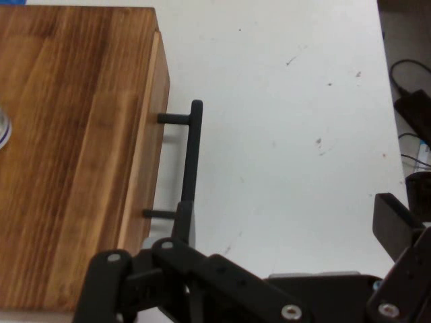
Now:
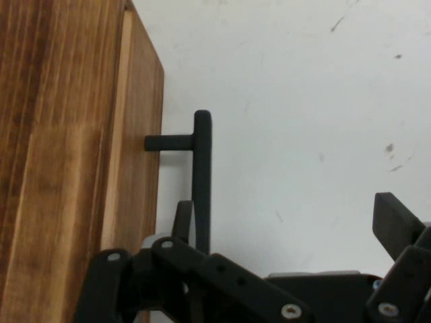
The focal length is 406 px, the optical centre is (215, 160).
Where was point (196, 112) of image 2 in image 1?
[193, 101]
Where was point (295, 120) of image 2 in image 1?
[258, 119]
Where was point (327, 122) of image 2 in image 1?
[279, 122]
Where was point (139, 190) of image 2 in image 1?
[153, 145]
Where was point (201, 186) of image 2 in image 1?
[193, 146]
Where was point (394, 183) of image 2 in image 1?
[321, 165]
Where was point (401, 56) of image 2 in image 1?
[331, 84]
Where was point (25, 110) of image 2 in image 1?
[91, 81]
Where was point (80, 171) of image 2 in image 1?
[125, 118]
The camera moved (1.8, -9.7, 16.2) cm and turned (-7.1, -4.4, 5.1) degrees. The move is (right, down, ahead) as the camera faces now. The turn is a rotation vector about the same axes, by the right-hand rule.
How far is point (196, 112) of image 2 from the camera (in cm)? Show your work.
In image 1: (193, 101)
Lens distortion: small
With the camera's turn undone = (193, 101) rotated by (7.1, 4.4, -5.1) degrees = (216, 49)
Disparity in y = 49 - 112 = -63 px
Pixels from centre = 49 - 160 = -111 px
Depth = (focal length * move down - pixels from centre * move ahead) / disparity = (406 * (-9.7) - (-111) * 16.2) / (-63) = (-3938.2 - (-1798.2)) / (-63) = -2140 / (-63) = 34.0 cm
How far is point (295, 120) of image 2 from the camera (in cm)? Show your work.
In image 1: (258, 119)
Lens distortion: small
With the camera's turn undone = (258, 119) rotated by (7.1, 4.4, -5.1) degrees = (285, 61)
Disparity in y = 61 - 120 = -59 px
Pixels from centre = 61 - 160 = -99 px
Depth = (focal length * move down - pixels from centre * move ahead) / disparity = (406 * (-9.7) - (-99) * 16.2) / (-59) = (-3938.2 - (-1603.8)) / (-59) = -2334.4 / (-59) = 39.6 cm
